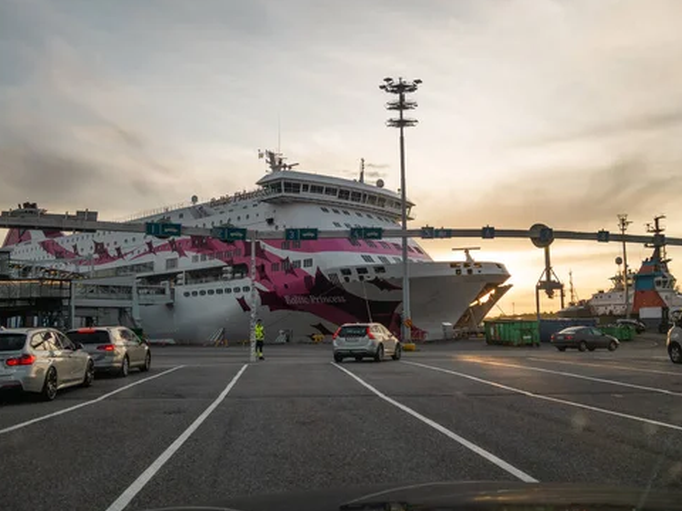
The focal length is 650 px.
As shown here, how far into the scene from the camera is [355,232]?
32.3 meters

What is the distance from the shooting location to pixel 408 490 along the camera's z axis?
3317 millimetres

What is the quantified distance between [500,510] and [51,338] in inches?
480

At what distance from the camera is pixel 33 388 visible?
11.7m

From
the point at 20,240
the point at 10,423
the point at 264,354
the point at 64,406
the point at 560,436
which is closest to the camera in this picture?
the point at 560,436

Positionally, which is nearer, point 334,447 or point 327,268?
point 334,447

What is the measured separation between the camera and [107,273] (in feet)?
184

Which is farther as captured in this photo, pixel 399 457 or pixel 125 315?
pixel 125 315

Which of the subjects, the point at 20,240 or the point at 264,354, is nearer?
the point at 264,354

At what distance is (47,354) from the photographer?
40.6ft

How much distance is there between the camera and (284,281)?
4109cm

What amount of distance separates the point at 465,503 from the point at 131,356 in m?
16.7

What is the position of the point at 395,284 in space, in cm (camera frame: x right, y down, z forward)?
(330, 176, 3909)

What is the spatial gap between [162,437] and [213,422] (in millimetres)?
1213

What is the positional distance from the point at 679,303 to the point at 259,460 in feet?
240

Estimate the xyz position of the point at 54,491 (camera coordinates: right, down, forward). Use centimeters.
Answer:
(-231, 191, 527)

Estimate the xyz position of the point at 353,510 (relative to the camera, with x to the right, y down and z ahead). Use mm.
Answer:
(54, 1133, 2889)

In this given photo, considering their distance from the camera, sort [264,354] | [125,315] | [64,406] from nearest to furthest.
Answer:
[64,406] < [264,354] < [125,315]

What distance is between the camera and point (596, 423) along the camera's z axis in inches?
335

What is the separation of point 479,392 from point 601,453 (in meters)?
5.75

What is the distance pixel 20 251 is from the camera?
70210mm

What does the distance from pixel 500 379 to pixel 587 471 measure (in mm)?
9471

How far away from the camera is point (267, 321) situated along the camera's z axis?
1687 inches
